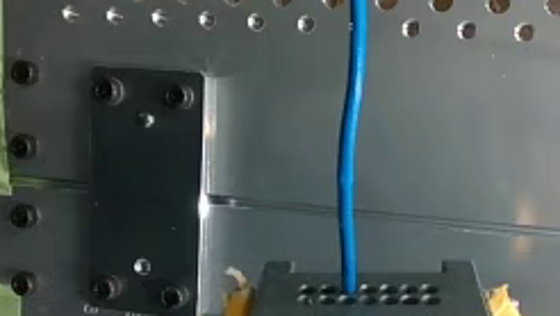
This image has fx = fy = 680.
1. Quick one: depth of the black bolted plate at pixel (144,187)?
Approx. 28 cm.
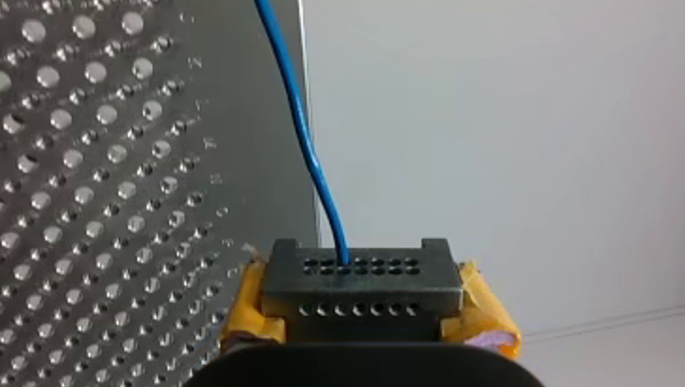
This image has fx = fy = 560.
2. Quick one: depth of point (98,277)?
Approx. 30 cm.
